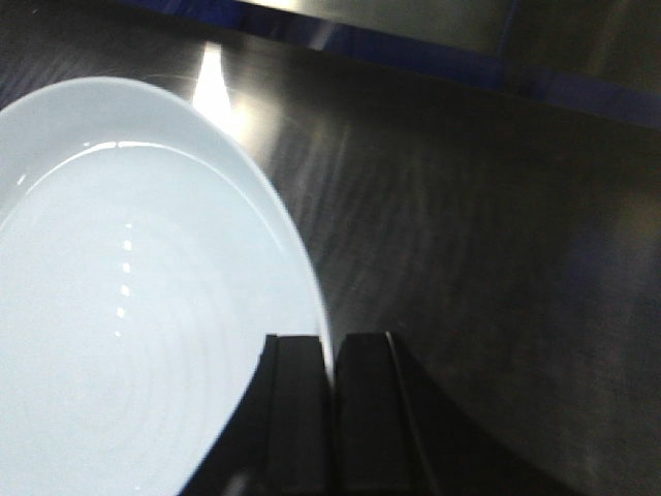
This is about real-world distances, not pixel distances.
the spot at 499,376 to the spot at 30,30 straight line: 0.402 meters
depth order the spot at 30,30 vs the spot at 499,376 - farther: the spot at 30,30
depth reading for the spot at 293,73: 0.332 meters
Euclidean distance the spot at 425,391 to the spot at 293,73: 0.277 meters
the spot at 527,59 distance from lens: 0.265 meters
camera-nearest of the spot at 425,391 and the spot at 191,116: the spot at 425,391
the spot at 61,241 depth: 0.169 meters
